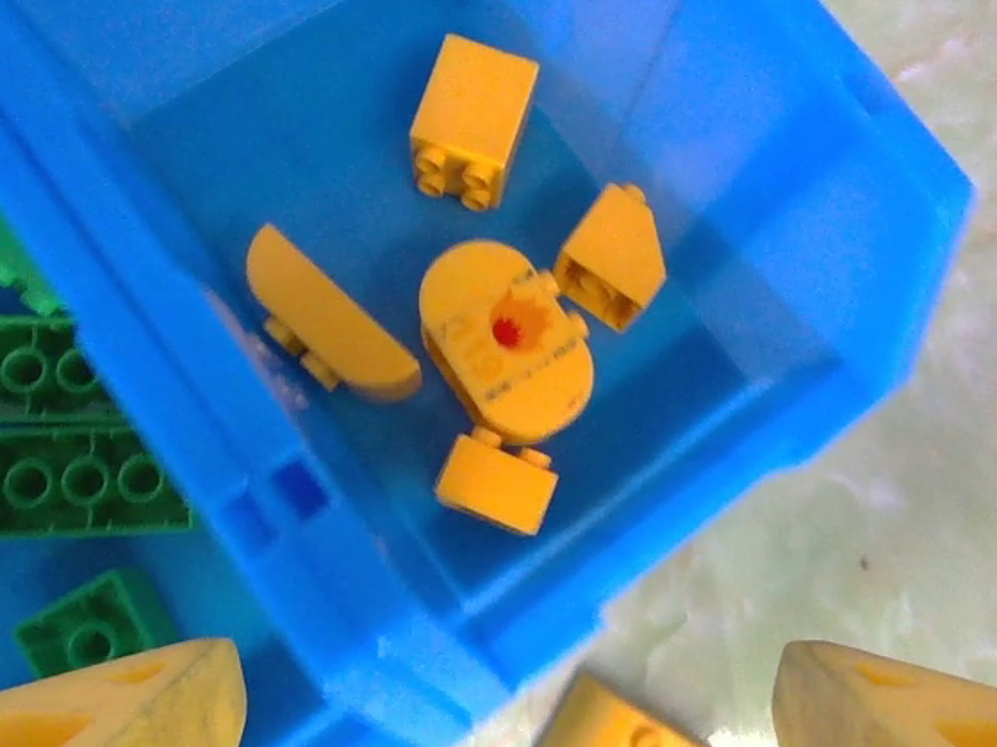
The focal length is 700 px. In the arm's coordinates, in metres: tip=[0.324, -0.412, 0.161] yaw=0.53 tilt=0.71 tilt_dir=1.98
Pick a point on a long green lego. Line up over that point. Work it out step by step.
Long green lego: at (65, 480)
Spot straight below the gripper: (468, 585)
Gap right in the image: about -0.119 m
Gap up in the image: about 0.030 m
Image right, in the arm's axes = (cos(yaw), sin(yaw)) = (cos(0.53), sin(0.53)) = (0.863, 0.506)
Image up, in the arm's axes = (-sin(yaw), cos(yaw)) = (-0.506, 0.863)
Move = gap right * image right + gap up * image up = -0.119 * (0.863, 0.506) + 0.030 * (-0.506, 0.863) = (-0.118, -0.034) m
Target = tip + move = (0.324, -0.412) + (-0.118, -0.034) = (0.206, -0.446) m
Length of the move = sqrt((-0.118)^2 + (-0.034)^2) = 0.123 m
Lined up already (within 0.02 m)? 0.123 >= 0.02, so no
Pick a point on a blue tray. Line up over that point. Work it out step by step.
Blue tray: at (140, 123)
Spot straight below the gripper: (468, 585)
Gap right in the image: about -0.118 m
Gap up in the image: about 0.156 m
Image right, in the arm's axes = (cos(yaw), sin(yaw)) = (cos(0.53), sin(0.53)) = (0.863, 0.506)
Image up, in the arm's axes = (-sin(yaw), cos(yaw)) = (-0.506, 0.863)
Move = gap right * image right + gap up * image up = -0.118 * (0.863, 0.506) + 0.156 * (-0.506, 0.863) = (-0.181, 0.075) m
Target = tip + move = (0.324, -0.412) + (-0.181, 0.075) = (0.143, -0.337) m
Length of the move = sqrt((-0.181)^2 + 0.075^2) = 0.196 m
Lined up already (within 0.02 m)? 0.196 >= 0.02, so no
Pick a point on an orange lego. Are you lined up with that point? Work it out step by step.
Orange lego: at (469, 120)
Spot straight below the gripper: (468, 585)
Gap right in the image: about -0.004 m
Gap up in the image: about 0.145 m
Image right, in the arm's axes = (cos(yaw), sin(yaw)) = (cos(0.53), sin(0.53)) = (0.863, 0.506)
Image up, in the arm's axes = (-sin(yaw), cos(yaw)) = (-0.506, 0.863)
Move = gap right * image right + gap up * image up = -0.004 * (0.863, 0.506) + 0.145 * (-0.506, 0.863) = (-0.077, 0.123) m
Target = tip + move = (0.324, -0.412) + (-0.077, 0.123) = (0.247, -0.289) m
Length of the move = sqrt((-0.077)^2 + 0.123^2) = 0.145 m
Lined up (within 0.02 m)? 0.145 >= 0.02, so no
